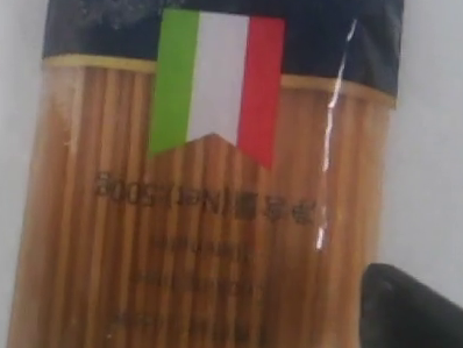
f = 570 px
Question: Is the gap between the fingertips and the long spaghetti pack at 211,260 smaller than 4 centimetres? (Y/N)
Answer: Y

